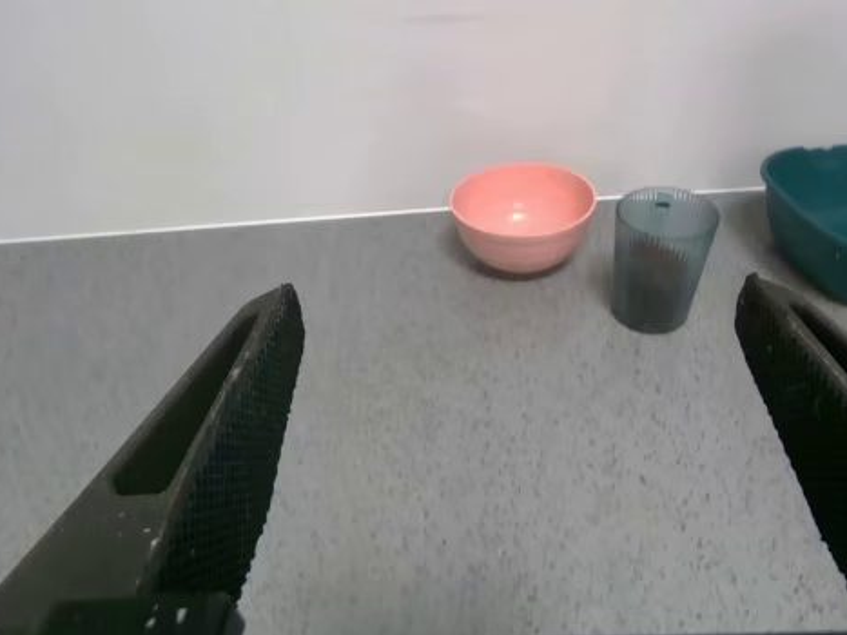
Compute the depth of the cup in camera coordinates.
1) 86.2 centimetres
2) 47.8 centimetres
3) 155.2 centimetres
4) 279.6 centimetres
2
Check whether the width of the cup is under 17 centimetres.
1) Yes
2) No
1
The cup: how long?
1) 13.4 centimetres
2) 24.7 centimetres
1
